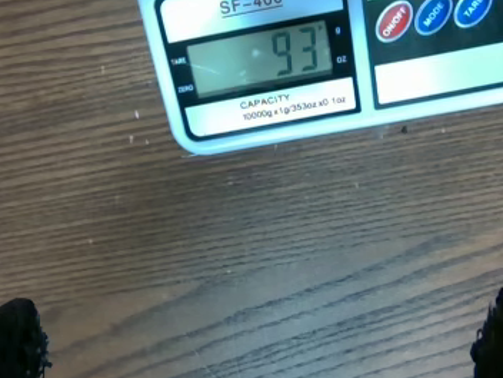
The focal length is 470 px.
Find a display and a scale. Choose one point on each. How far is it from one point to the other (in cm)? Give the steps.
Display: pixel (276, 55), depth ≈ 17.3 cm
Scale: pixel (343, 17), depth ≈ 16.8 cm
Gap in the image plane ≈ 2.7 cm
Depth gap = 17.3 − 16.8 = 0.5 cm
Straight-line distance = √(gap in the image plane² + depth gap²) = √(2.7² + 0.5²) = 2.7 cm
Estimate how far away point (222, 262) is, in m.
0.21
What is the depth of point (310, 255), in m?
0.21
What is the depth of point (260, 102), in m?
0.18
